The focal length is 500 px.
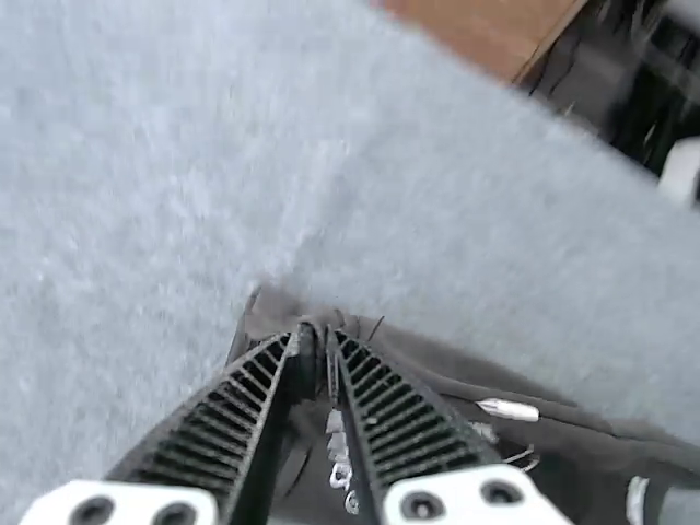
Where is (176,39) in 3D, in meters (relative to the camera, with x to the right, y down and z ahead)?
(-0.133, -0.181, 0.417)

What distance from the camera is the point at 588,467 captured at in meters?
0.315

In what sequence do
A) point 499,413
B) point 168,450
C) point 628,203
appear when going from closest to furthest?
point 168,450 < point 499,413 < point 628,203

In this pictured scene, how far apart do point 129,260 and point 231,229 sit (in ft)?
0.243

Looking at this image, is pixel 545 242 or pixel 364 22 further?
pixel 364 22

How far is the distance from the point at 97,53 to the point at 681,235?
515 mm

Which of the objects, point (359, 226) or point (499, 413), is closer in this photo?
point (499, 413)

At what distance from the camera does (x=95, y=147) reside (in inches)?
14.77

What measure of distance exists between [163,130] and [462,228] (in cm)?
24.8

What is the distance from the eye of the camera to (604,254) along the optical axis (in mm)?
417

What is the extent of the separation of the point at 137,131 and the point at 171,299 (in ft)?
0.445

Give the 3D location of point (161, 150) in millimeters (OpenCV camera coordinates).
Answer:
(-134, -82, 382)

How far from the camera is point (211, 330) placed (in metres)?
0.347

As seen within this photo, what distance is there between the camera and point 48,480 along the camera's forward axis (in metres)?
0.304

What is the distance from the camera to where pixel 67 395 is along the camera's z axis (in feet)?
1.053

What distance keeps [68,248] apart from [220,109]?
0.156 metres

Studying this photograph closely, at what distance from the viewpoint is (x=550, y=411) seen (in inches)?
12.29

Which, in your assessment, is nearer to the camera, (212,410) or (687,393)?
(212,410)

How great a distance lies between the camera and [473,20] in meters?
0.970

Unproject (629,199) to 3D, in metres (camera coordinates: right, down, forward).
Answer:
(0.258, -0.051, 0.440)

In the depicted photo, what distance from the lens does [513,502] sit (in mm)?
74

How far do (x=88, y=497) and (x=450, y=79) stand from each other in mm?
448

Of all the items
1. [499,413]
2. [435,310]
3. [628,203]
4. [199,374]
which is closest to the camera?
[499,413]
